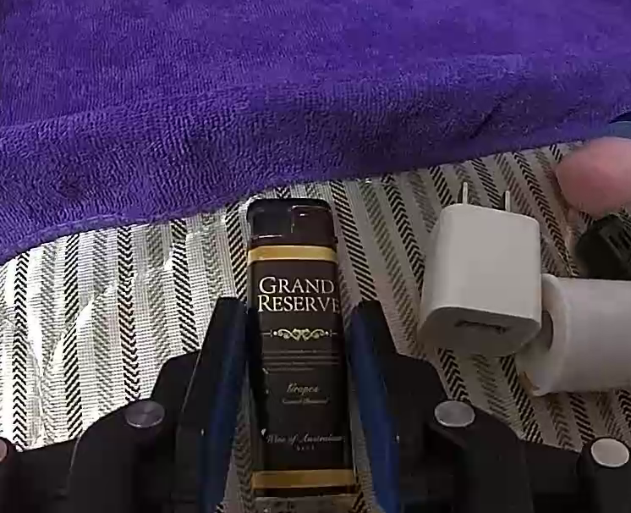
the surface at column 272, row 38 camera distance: 6.9 inches.
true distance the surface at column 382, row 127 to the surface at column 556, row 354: 2.8 inches.
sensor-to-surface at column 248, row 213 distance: 5.3 inches.
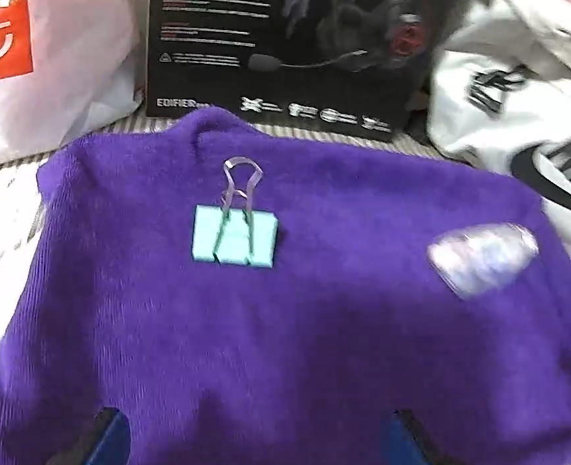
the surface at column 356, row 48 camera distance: 10.9 inches.
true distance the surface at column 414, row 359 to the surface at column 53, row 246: 7.3 inches.
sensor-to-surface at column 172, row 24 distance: 9.7 inches.
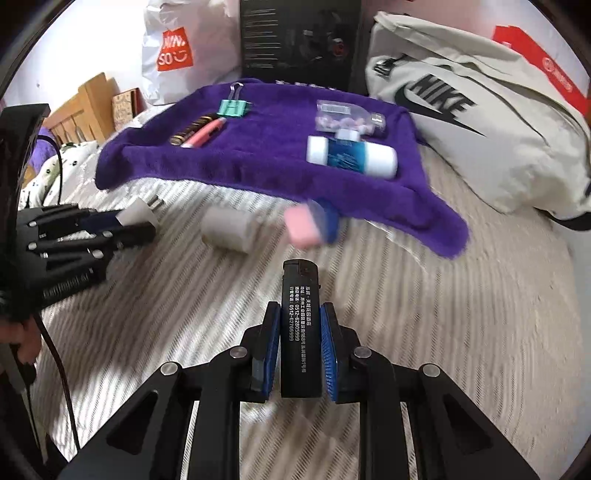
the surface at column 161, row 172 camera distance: 7.7 inches.
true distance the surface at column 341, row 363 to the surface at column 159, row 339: 4.6 inches.
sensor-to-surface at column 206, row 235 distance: 5.5 inches.
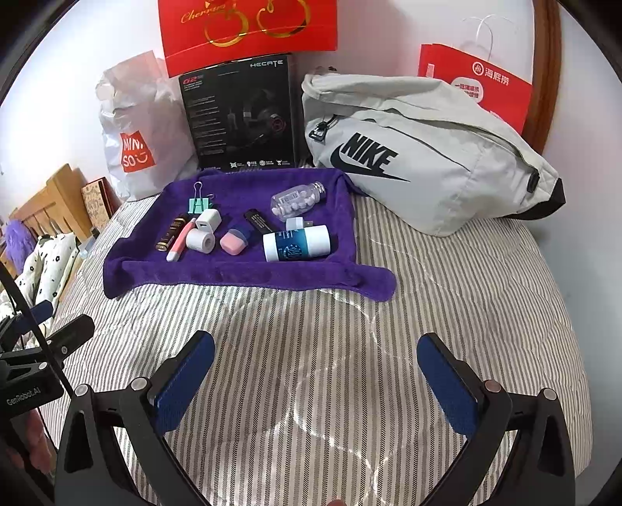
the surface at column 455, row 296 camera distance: 9.9 inches.
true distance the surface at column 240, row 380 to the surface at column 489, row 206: 14.2 inches.
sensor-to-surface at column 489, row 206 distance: 9.9 inches.
